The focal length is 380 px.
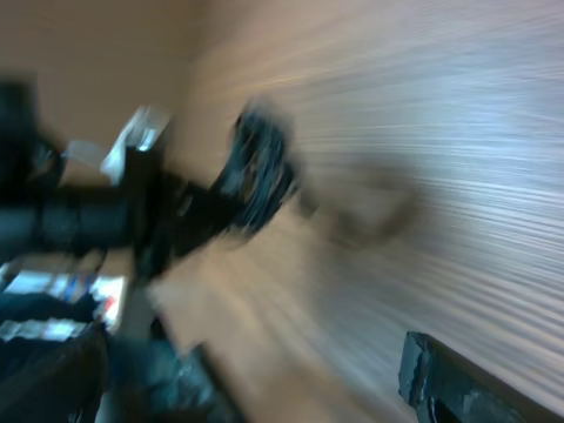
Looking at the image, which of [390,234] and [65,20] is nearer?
[390,234]

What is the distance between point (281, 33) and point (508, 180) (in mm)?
326

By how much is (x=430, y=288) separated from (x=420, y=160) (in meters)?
0.080

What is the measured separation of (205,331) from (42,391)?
1.583 ft

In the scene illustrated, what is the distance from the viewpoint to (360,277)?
281 millimetres

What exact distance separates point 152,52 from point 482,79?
754 mm

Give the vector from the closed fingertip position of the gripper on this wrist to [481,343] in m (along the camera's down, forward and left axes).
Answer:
(0.033, 0.105, -0.107)

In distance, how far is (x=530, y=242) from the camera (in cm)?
18.7

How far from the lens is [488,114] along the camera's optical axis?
0.698 ft

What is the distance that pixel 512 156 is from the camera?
0.199 meters

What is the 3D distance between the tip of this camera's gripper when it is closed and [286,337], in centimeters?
27.0

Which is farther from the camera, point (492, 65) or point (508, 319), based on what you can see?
point (492, 65)

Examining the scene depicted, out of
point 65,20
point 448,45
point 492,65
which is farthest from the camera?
point 65,20

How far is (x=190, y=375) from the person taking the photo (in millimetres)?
469

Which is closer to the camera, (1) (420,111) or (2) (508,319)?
(2) (508,319)

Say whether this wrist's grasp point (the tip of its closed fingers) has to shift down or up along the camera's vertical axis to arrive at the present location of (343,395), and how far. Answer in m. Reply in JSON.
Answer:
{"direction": "down", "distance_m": 0.099}

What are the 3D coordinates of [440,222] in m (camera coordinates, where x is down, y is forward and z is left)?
(0.007, 0.229, -0.093)

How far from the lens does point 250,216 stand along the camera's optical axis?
292 mm

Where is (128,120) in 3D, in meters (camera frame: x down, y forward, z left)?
(-0.197, 0.803, 0.332)

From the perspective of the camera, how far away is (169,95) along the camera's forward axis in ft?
2.730

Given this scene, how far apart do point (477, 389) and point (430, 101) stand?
0.700 ft

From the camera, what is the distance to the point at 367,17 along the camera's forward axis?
31.1cm

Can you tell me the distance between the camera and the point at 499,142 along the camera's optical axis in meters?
0.206

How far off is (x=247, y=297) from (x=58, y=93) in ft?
2.017

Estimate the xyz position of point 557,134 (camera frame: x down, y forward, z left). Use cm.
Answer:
(-3.6, 18.3, -12.7)

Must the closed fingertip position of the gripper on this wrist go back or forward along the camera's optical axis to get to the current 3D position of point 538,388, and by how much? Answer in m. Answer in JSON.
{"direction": "forward", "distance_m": 0.081}

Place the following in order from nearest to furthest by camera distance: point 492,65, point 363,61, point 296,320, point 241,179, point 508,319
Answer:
1. point 508,319
2. point 492,65
3. point 241,179
4. point 363,61
5. point 296,320
